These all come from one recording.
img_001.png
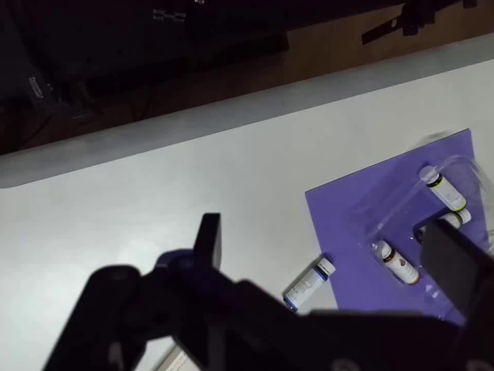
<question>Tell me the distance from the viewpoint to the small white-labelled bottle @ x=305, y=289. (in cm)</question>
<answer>48.7</answer>
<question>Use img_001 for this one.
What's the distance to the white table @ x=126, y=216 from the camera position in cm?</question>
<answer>43.8</answer>
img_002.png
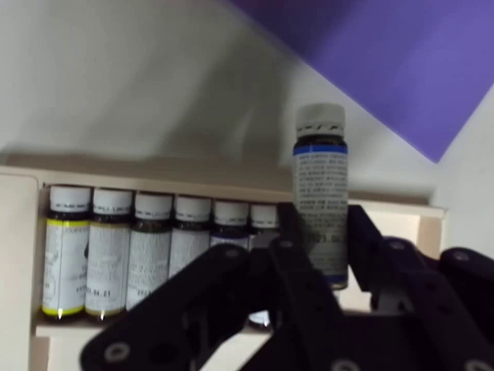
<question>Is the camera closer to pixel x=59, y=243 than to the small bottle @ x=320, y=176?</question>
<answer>No</answer>
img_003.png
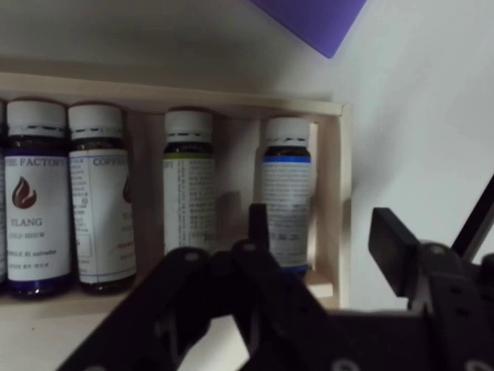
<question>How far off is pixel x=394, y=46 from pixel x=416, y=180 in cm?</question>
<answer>7.9</answer>
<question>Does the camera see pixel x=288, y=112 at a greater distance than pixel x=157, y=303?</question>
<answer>Yes</answer>
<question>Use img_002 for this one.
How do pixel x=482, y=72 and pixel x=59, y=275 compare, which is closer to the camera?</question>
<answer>pixel x=59, y=275</answer>
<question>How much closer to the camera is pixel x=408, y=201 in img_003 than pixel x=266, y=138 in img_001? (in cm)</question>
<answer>24.1</answer>
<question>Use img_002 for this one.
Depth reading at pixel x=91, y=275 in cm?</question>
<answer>22.7</answer>
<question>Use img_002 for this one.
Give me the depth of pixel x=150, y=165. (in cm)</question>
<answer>24.1</answer>
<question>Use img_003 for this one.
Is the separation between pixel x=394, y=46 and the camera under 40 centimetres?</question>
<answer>Yes</answer>
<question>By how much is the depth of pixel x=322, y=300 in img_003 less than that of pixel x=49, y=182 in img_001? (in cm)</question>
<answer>23.1</answer>
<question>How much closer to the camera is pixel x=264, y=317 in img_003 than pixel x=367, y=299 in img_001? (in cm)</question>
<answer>43.9</answer>
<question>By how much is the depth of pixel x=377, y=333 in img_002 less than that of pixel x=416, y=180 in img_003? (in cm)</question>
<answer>13.6</answer>
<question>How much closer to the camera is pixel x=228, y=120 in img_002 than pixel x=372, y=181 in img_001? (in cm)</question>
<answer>26.1</answer>
